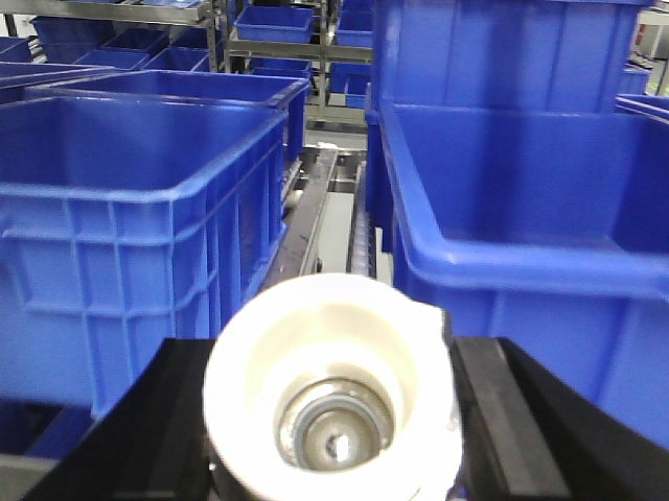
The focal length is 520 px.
the spot at pixel x=376, y=57 depth value (cm) = 71
the spot at pixel x=501, y=336 distance from the spot at pixel x=579, y=176 (cm) = 50
the spot at pixel x=184, y=213 camera distance (cm) = 31
measured distance the spot at pixel x=184, y=213 to the spot at pixel x=537, y=102 (cm) = 54
